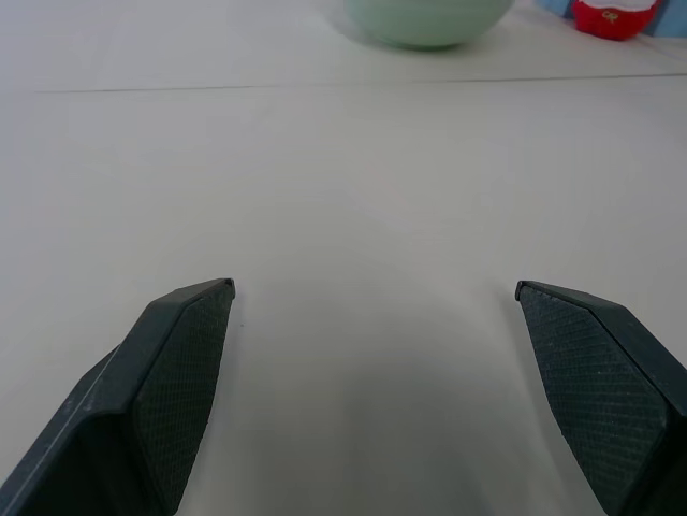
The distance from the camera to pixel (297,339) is 10 centimetres.
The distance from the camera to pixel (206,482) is 8 centimetres.
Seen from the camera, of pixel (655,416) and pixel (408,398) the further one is pixel (408,398).
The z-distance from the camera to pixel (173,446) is 7 centimetres.
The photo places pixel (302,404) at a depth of 9 centimetres.
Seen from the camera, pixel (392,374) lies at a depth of 10 centimetres.
